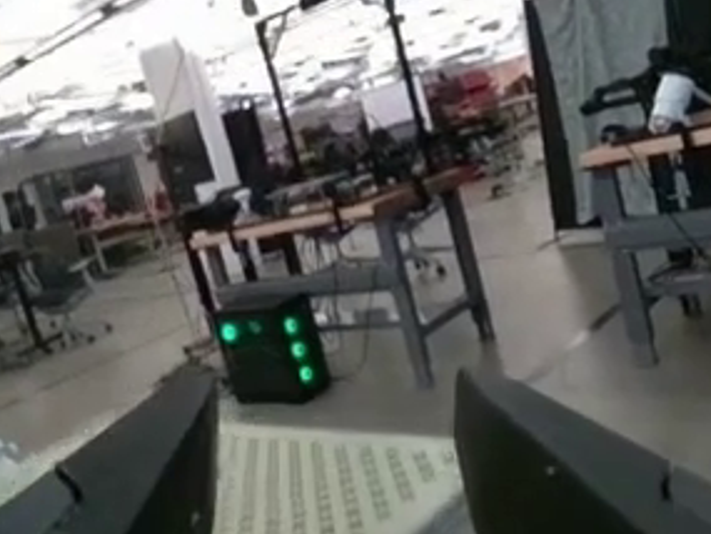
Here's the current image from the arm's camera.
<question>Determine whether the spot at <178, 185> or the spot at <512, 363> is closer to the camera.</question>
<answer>the spot at <512, 363></answer>
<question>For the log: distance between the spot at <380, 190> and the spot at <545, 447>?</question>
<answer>~3.53 metres</answer>
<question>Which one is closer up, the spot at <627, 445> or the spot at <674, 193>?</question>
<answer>the spot at <627, 445></answer>
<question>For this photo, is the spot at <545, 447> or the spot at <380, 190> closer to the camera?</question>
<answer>the spot at <545, 447></answer>
